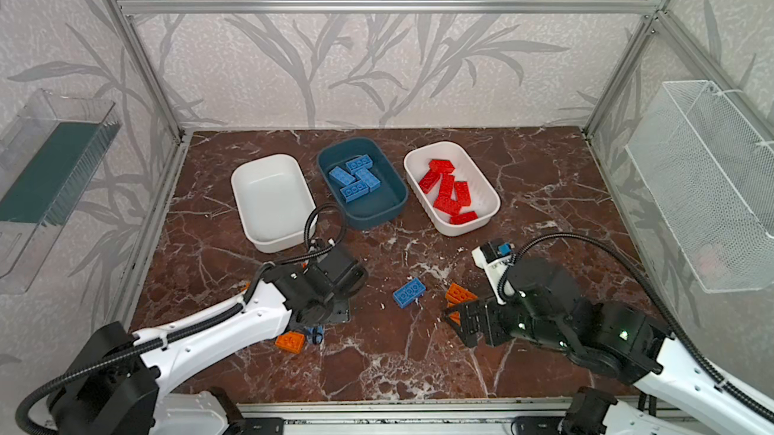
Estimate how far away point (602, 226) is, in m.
1.04
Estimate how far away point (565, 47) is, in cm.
108.0
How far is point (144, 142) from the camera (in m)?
1.12
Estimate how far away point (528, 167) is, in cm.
115.7
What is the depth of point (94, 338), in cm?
43.8
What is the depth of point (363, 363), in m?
0.84
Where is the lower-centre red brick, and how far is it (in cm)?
(444, 202), 105.5 cm
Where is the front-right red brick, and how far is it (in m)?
(429, 180), 1.095 m
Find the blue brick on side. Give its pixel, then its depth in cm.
(363, 161), 112.8 cm
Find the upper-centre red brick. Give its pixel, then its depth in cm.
(436, 167), 109.6 cm
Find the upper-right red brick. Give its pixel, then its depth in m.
(463, 195), 1.070 m
